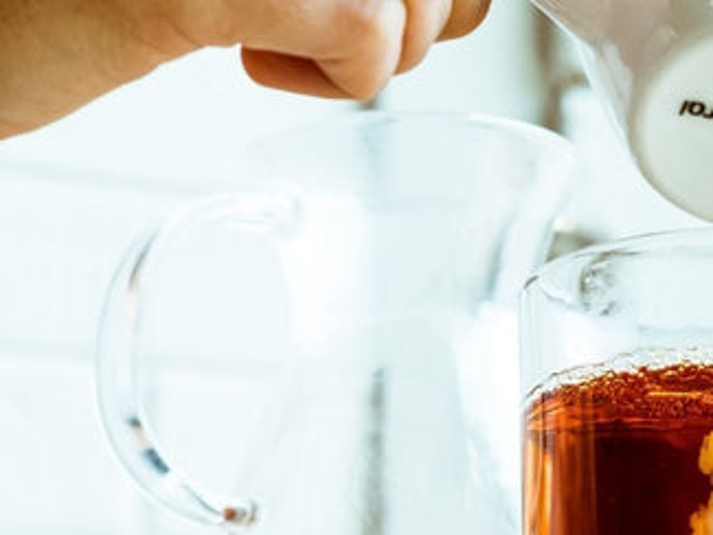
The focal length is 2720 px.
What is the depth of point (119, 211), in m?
0.85
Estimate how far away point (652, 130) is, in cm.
52.1
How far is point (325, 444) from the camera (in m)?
0.63
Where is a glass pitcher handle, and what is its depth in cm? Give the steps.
Position in the image: (123, 358)
Edges: (150, 494), (198, 200)
Apparent size = sqrt((198 - 150)^2 + (494 - 200)^2) = 298 px
Physical size ≈ 7.0 cm
Depth = focal length * physical size / apparent size = 2720 * 7.0 / 298 = 63.9 cm
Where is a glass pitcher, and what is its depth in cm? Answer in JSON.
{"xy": [365, 415], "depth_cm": 63.2}
